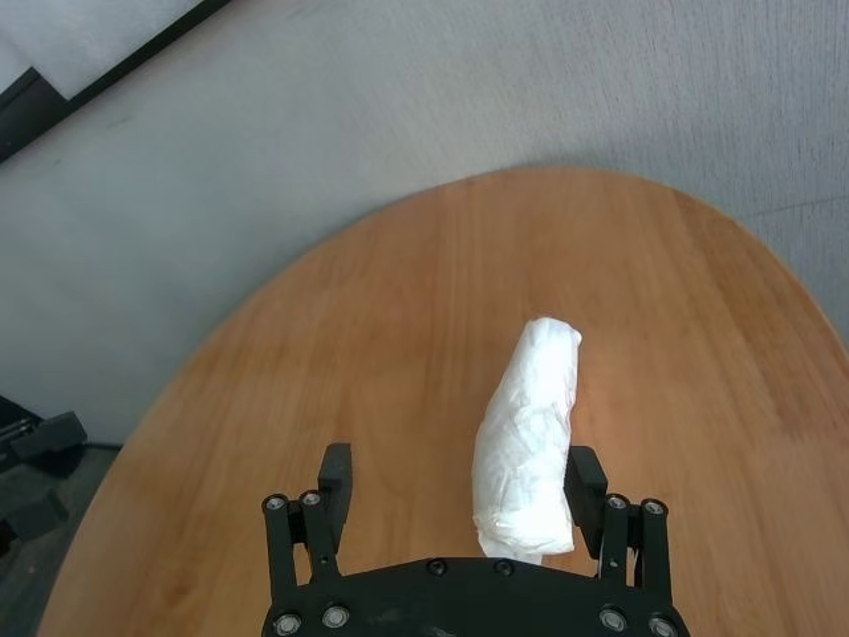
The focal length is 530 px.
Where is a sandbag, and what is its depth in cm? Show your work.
Position in the image: (532, 439)
Edge pixels: (476, 438), (569, 442)
Size in pixels = sqrt((569 - 476)**2 + (442 - 438)**2) = 93 px
True size ~ 4.6 cm
Distance from the camera = focal length * true size / size in pixels = 530 * 4.6 / 93 = 26.2 cm
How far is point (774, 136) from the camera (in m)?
0.42
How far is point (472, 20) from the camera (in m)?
0.42
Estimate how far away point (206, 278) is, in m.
0.84
